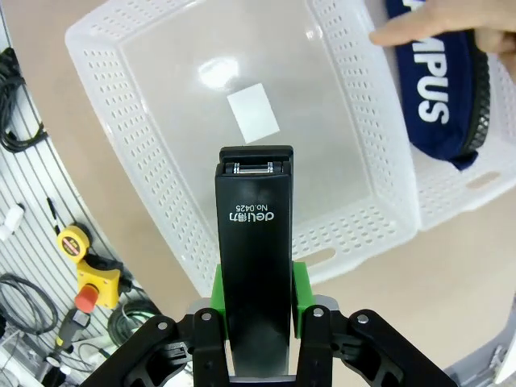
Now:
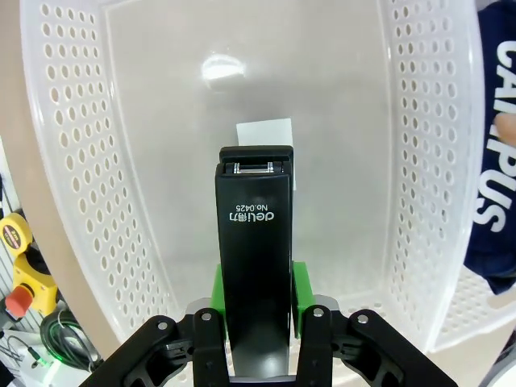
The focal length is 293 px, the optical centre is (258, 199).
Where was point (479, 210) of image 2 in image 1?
[428, 111]
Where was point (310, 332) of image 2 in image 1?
on the gripper
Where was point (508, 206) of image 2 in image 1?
[447, 100]
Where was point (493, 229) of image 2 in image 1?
[442, 121]
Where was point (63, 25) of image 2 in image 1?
[98, 61]
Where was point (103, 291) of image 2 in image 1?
[162, 222]
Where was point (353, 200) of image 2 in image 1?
[323, 127]
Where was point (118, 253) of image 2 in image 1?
[167, 199]
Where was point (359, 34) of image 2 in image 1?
[290, 14]
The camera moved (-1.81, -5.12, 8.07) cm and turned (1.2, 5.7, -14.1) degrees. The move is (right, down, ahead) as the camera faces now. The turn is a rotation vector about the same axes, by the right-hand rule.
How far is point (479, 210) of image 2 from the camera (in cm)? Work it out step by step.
Same point in image 1: (428, 111)
Lens distortion: too large to triangulate
Estimated depth ≈ 19.0 cm
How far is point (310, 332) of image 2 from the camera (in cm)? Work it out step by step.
Same point in image 1: it moves with the camera, so can't triangulate
Estimated depth ≈ 10.1 cm
